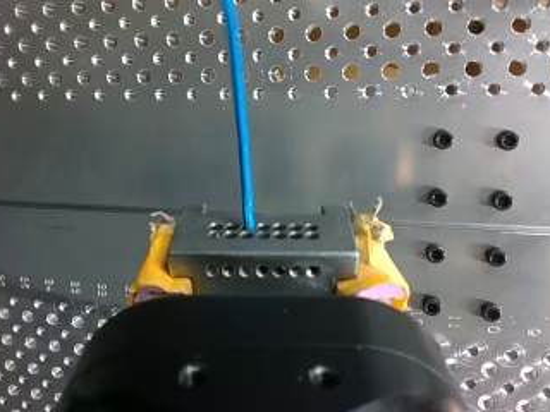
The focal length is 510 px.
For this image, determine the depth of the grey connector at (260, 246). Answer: Approximately 4.6 in
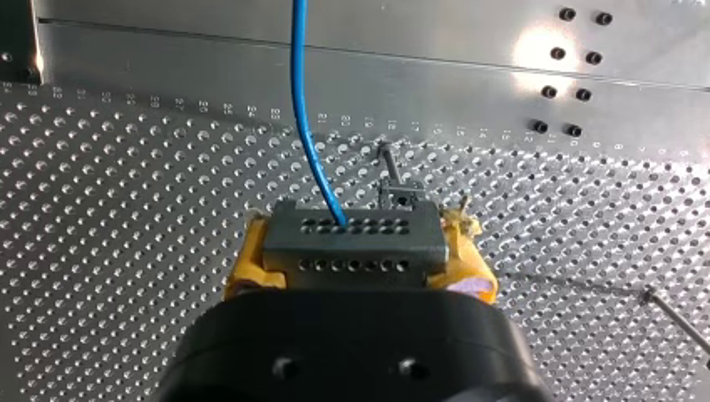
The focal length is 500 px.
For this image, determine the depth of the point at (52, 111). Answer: Approximately 16.6 in
